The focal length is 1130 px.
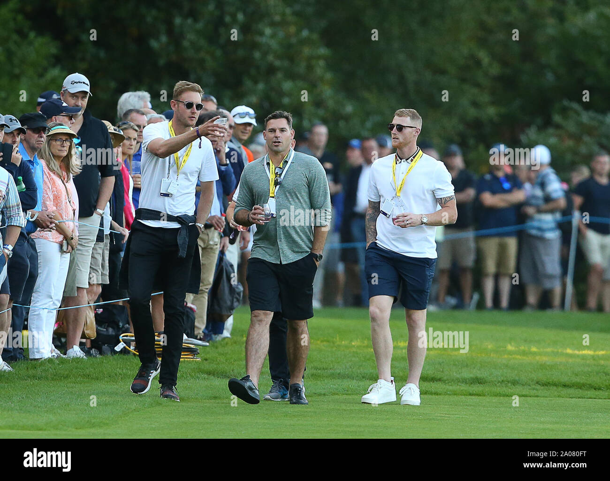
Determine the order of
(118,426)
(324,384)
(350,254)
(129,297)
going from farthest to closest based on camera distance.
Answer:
(350,254) → (324,384) → (129,297) → (118,426)

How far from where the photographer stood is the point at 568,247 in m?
21.1

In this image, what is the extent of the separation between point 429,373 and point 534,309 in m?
9.07

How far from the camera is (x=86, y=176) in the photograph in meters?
12.2

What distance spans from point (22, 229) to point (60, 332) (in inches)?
86.0

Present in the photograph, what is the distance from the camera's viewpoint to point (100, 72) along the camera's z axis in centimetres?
2742

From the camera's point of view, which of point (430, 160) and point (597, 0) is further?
point (597, 0)

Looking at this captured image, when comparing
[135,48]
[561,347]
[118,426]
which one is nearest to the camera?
[118,426]

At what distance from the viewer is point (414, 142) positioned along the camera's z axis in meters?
9.97

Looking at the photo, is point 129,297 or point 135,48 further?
point 135,48

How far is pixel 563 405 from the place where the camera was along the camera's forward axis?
10.1 m

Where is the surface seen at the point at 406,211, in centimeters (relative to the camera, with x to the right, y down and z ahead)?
(87, -25, 980)

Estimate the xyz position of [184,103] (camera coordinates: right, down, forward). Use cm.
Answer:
(-101, -115, 946)

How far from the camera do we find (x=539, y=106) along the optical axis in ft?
123

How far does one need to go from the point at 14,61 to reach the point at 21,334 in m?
13.9

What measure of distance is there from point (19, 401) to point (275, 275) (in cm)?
230

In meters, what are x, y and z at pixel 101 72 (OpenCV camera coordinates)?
(-4.92, -4.05, 27.42)

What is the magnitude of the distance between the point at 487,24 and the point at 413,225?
104ft

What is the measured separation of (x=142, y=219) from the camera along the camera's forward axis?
31.2 feet

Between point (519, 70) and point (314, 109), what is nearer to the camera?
point (314, 109)

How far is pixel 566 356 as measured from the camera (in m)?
13.9

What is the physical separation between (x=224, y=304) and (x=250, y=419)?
5.32 meters

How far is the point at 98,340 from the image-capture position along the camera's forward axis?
12750 mm
